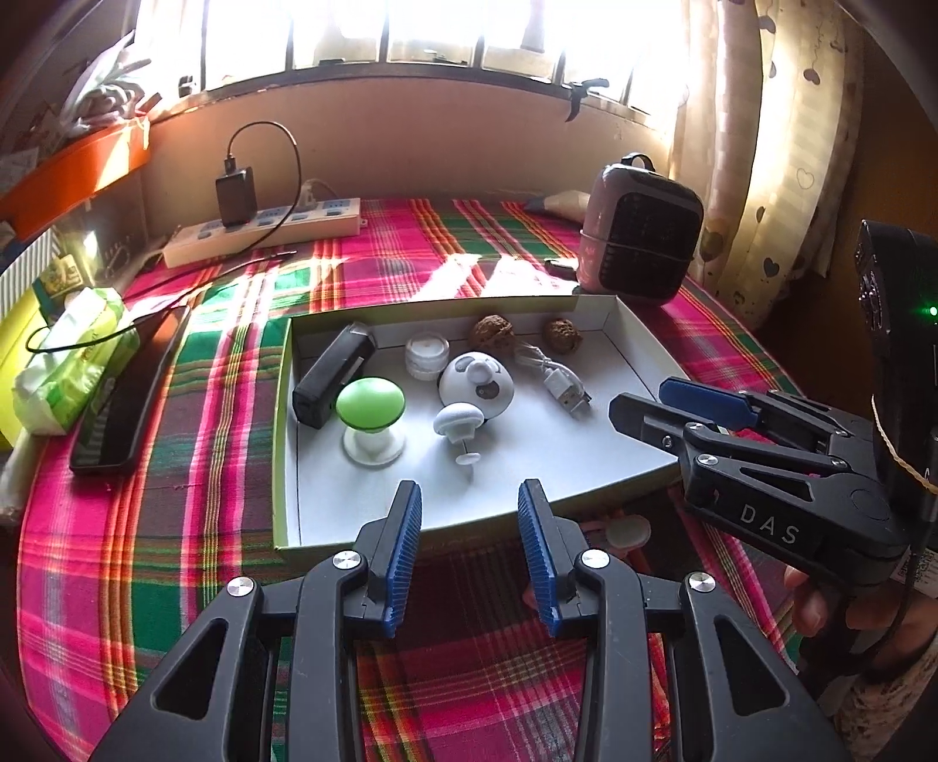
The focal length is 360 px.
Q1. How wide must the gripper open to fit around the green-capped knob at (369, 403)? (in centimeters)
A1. approx. 3.3 cm

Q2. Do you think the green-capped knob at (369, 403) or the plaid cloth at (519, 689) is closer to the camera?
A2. the plaid cloth

